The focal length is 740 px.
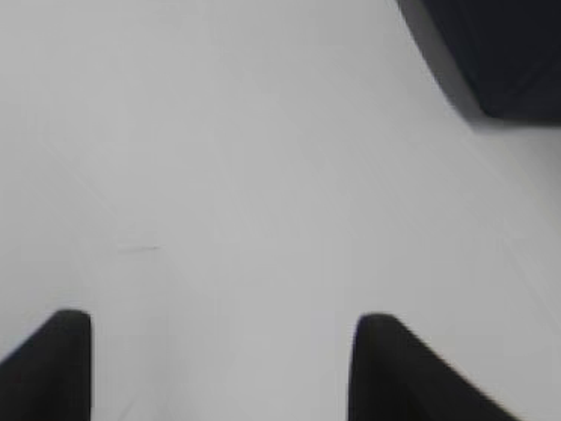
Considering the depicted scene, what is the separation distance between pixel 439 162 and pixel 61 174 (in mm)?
205

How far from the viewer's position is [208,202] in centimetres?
38.5

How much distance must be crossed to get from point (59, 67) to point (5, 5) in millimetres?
74

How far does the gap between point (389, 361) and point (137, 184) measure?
302mm

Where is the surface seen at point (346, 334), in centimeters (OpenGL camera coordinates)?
(3.0, -5.6, -34.5)

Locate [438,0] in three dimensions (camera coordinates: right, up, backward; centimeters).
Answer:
(9.8, 13.2, -47.4)

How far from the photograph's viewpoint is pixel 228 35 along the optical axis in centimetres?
46.8

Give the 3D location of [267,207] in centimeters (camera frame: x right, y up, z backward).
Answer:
(-0.7, 0.2, -38.6)

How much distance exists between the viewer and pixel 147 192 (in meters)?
0.387

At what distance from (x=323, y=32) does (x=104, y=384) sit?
0.266 m

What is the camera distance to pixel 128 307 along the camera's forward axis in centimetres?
34.5

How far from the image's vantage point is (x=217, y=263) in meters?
0.363

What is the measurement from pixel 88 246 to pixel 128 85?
0.386 ft

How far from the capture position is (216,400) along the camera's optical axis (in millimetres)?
320

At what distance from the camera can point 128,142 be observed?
0.407 metres

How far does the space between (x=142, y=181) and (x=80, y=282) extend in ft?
0.223

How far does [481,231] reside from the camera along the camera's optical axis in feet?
1.266

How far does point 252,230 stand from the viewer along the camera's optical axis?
1.236 ft
